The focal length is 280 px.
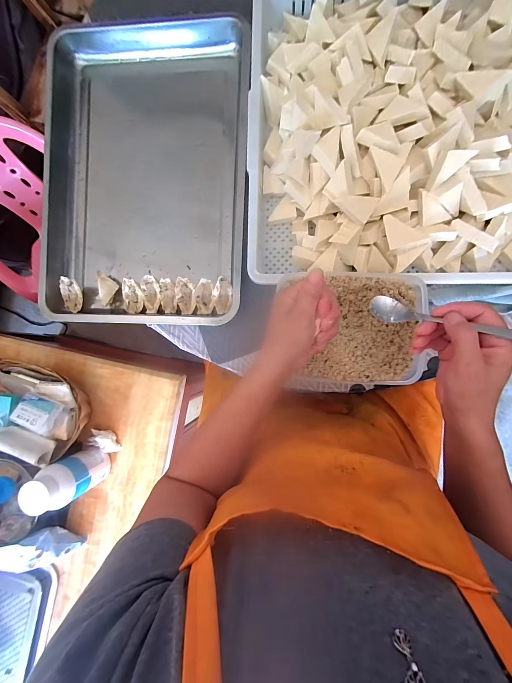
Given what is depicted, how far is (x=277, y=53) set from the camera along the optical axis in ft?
1.45

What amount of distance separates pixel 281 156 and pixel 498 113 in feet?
1.00

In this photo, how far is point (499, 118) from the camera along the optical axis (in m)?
0.39

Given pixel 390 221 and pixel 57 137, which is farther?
pixel 57 137

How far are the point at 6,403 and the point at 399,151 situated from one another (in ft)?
2.65

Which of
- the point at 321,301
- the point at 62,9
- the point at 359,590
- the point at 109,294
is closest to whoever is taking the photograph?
the point at 359,590

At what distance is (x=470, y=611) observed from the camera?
0.581ft

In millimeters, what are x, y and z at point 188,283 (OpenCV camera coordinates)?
(-109, -94, 452)

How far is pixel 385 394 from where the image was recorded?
1.602 ft

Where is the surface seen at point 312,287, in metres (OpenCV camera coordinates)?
(0.058, -0.055, 0.291)

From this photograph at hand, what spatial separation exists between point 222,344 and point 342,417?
0.23 m

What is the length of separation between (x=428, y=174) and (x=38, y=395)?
787 millimetres

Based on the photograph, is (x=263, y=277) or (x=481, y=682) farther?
(x=263, y=277)

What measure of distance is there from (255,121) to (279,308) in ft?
1.11

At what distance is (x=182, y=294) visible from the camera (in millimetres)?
460

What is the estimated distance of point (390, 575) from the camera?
0.650 feet

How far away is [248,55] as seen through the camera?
445 millimetres

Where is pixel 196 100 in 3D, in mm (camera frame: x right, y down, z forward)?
(-111, -445, 520)

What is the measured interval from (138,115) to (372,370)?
595 millimetres

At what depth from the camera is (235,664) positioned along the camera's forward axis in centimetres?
14.9

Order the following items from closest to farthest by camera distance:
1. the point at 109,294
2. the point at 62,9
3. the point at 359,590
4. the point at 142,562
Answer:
the point at 359,590
the point at 142,562
the point at 109,294
the point at 62,9

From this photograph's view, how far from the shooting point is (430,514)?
0.759ft

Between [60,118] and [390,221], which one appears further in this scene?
[60,118]
